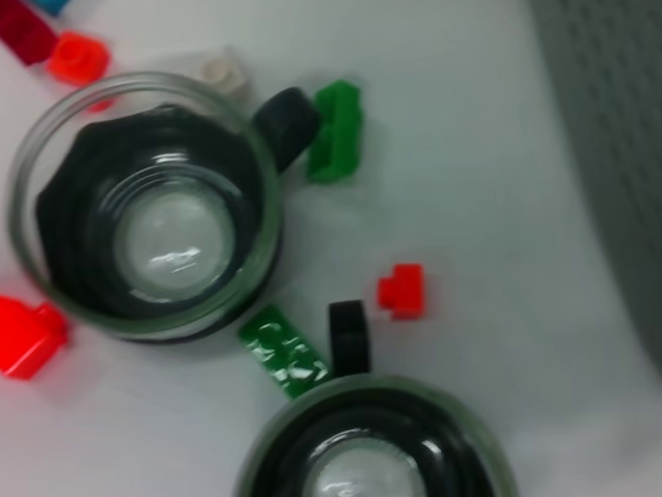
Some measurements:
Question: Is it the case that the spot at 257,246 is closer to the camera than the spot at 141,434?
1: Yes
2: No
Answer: 1

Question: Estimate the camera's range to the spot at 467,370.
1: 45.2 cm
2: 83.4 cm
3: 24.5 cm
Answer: 3

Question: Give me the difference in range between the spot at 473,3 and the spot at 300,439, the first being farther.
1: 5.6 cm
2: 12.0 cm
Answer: 1

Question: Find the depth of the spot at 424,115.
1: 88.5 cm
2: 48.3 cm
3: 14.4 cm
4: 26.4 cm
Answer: 4

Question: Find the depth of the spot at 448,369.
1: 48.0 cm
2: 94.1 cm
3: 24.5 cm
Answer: 3

